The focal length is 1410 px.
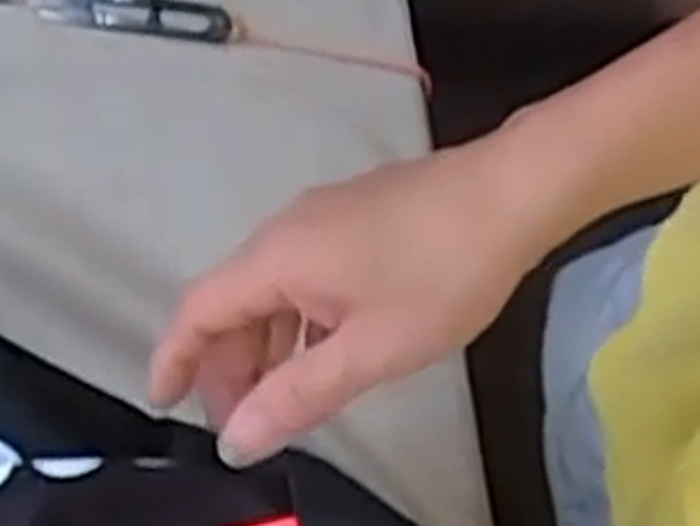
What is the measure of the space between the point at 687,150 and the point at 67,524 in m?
0.253

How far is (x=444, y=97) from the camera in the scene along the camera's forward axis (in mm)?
1299

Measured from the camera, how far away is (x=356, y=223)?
0.465 metres

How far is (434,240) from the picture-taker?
464 millimetres

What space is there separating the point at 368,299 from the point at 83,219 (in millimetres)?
254

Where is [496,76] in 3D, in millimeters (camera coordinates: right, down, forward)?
(137, -174, 1315)

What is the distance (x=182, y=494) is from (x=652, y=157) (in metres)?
0.205

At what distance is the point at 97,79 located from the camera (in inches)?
27.37

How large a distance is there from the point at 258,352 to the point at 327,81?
8.51 inches

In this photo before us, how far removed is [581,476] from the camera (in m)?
0.702

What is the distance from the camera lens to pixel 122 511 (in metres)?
0.510

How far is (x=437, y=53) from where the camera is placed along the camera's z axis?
4.304 feet

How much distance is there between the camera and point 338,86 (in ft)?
2.318

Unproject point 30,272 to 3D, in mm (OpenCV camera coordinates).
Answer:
(-151, 4, 665)

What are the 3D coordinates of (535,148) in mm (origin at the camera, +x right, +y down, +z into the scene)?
(61, -38, 464)

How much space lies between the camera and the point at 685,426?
0.574m

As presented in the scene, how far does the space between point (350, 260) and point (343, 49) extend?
0.268m
